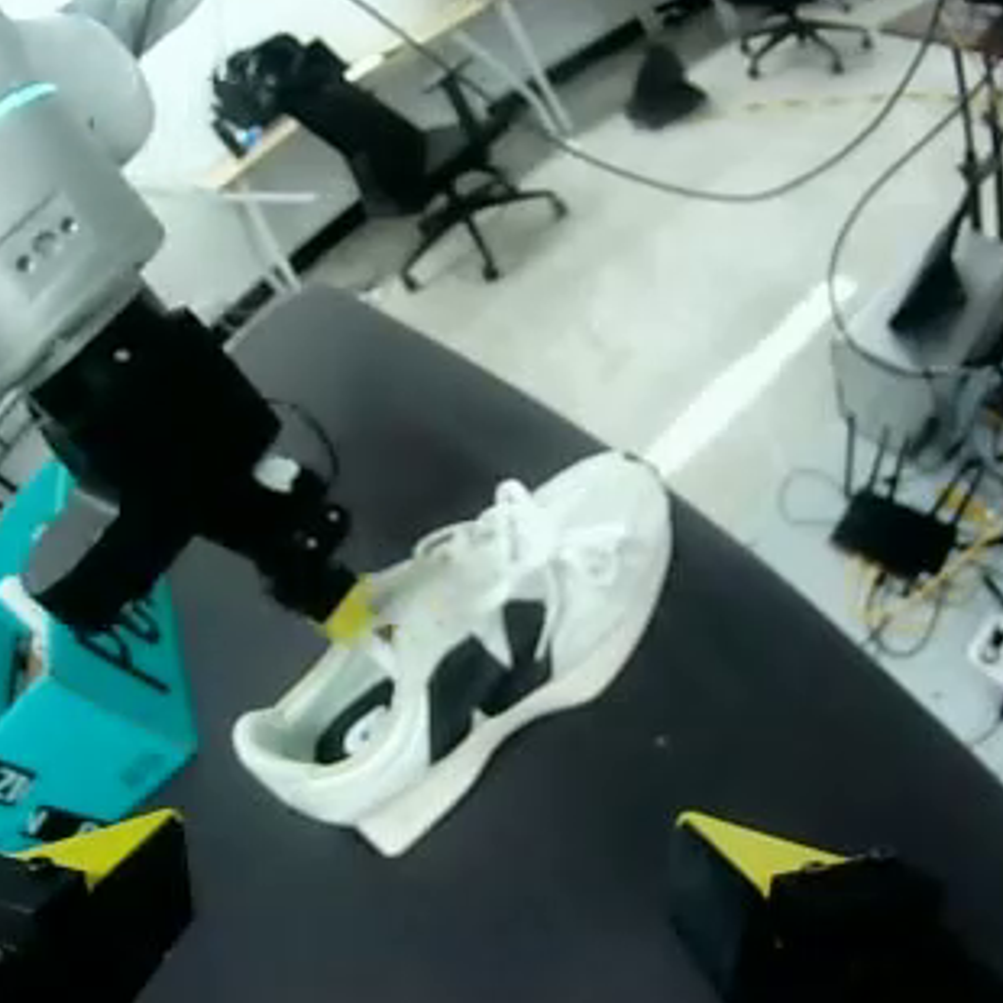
> What is the longest dimension of the shoe at pixel [519, 609]?
27.9 centimeters.
> Identify whichever of the shoe at pixel [519, 609] and the teal box at pixel [59, 758] lies farther from the camera.
The teal box.
